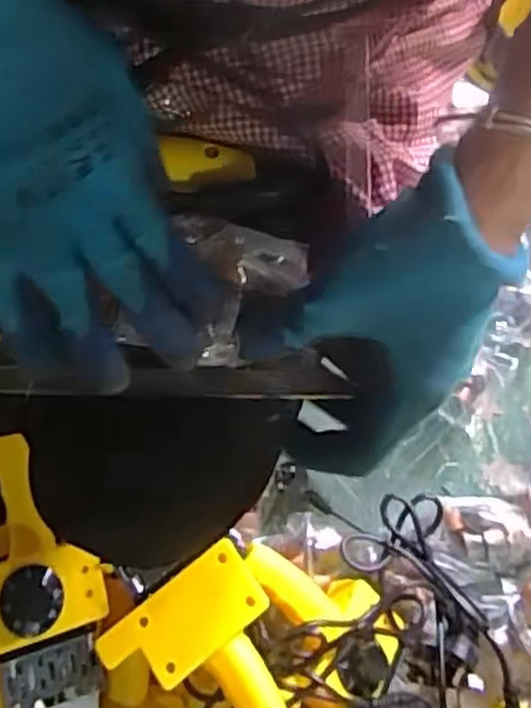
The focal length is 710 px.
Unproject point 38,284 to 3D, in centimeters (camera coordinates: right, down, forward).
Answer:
(-9.5, -3.0, 29.2)

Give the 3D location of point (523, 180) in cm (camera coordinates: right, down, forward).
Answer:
(9.7, -6.7, 27.1)

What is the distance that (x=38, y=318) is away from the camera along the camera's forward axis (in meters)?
0.30

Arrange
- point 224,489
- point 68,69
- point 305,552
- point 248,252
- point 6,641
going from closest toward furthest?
point 68,69, point 248,252, point 224,489, point 6,641, point 305,552

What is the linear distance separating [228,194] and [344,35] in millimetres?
96

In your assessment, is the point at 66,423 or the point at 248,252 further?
the point at 66,423

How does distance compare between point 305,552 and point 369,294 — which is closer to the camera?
point 369,294

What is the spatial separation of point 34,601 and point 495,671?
1.401ft

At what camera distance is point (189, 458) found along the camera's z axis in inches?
15.67

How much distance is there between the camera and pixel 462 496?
0.77 m

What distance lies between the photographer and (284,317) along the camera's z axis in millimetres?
322

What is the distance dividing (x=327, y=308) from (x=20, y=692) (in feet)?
1.48

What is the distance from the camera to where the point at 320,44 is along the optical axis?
33.1 cm

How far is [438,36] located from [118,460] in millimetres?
305

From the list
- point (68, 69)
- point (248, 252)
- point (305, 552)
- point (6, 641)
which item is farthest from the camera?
point (305, 552)

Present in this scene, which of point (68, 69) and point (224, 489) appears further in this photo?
point (224, 489)

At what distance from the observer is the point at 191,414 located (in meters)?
0.40

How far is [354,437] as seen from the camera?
341mm

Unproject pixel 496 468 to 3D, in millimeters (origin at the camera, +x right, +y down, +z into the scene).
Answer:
(226, 105, 774)

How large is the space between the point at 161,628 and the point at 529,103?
1.555 feet

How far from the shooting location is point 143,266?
0.31 m

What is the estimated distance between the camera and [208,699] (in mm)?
647
